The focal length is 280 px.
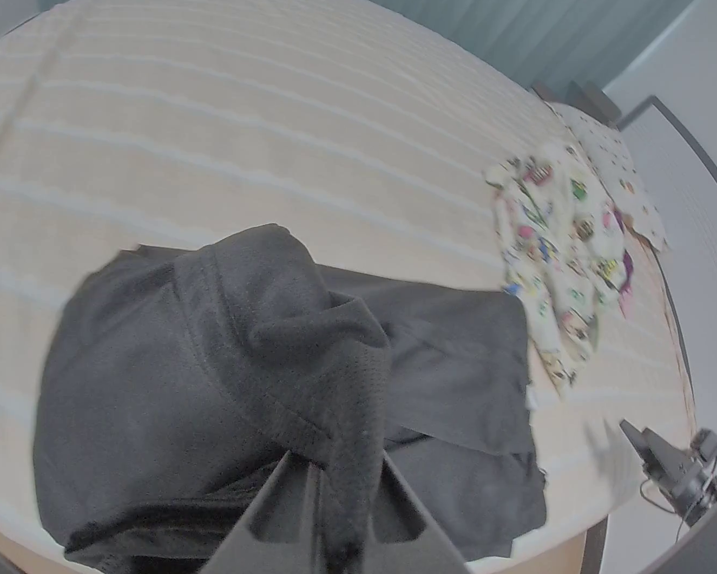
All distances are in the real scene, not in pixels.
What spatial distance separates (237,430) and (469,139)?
518 mm

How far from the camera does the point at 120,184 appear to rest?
0.173 metres

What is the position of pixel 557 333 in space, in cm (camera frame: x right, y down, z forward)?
(22.7, 5.2, 28.3)

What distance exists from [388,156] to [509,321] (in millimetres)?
225

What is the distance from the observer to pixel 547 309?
11.34 inches

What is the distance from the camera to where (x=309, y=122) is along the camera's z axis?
28.8 centimetres

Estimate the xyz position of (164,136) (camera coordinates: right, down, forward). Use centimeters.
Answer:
(-17.8, -14.2, 20.6)

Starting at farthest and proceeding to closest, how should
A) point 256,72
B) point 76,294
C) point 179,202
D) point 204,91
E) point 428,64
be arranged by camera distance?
point 428,64
point 256,72
point 204,91
point 179,202
point 76,294

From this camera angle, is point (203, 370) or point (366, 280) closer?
point (203, 370)

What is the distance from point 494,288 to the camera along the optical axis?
0.301 meters

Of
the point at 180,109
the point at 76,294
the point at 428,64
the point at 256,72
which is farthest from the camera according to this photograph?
the point at 428,64

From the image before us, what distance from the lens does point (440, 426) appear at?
0.187m

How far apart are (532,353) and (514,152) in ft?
1.402

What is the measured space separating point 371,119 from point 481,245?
8.43 inches

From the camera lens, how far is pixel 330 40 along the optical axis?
0.421 m

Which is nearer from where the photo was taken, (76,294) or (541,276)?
(76,294)

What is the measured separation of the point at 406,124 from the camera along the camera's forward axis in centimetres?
37.0

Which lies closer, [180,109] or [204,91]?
[180,109]

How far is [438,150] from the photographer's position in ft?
1.219

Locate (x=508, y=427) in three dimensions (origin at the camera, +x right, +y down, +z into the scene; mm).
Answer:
(128, 117, 208)

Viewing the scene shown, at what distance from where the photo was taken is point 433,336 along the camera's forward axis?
0.216 m

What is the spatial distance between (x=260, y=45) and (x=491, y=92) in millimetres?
657

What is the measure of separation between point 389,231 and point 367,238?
2.7 cm
